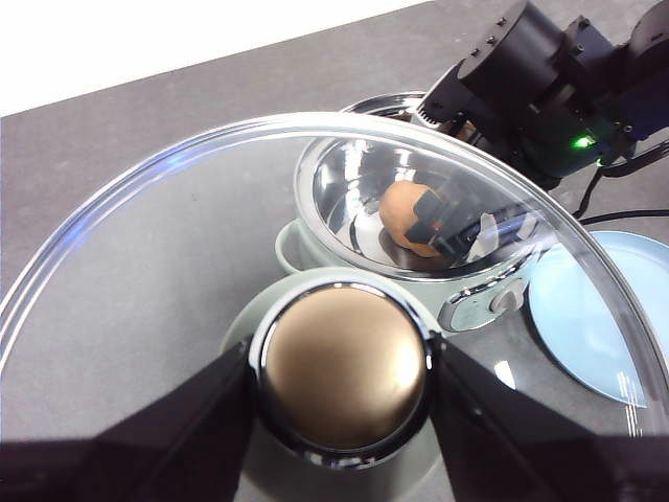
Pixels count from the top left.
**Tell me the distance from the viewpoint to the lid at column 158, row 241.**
approximately 59.0 cm

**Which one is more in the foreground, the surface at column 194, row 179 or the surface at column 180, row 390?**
the surface at column 180, row 390

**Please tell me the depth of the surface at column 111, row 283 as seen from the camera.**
approximately 56.0 cm

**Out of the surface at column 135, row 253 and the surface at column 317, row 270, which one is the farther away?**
the surface at column 135, row 253

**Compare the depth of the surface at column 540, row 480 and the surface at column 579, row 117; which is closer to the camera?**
the surface at column 540, row 480

